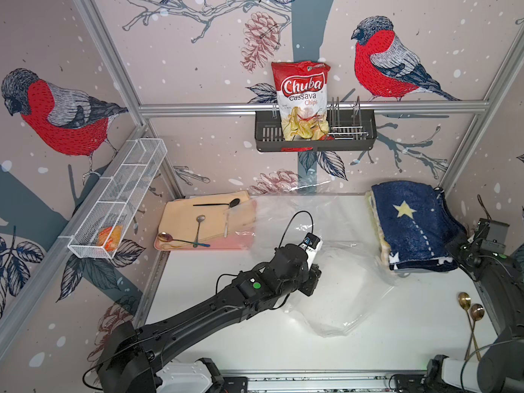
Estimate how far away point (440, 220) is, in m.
0.91
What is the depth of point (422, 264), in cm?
86.6
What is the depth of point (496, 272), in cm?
55.8
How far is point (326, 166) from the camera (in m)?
1.19
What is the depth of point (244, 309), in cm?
51.3
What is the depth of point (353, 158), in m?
1.17
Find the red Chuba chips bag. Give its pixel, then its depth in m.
(301, 94), 0.832 m
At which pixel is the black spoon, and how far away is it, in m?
(234, 202), 1.206 m
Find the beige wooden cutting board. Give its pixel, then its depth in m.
(225, 213), 1.167 m
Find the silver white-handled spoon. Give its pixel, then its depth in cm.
(228, 209), 117.0 cm
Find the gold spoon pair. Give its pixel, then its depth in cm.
(464, 299), 89.9 cm
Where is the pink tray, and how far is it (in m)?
(223, 220), 1.146 m
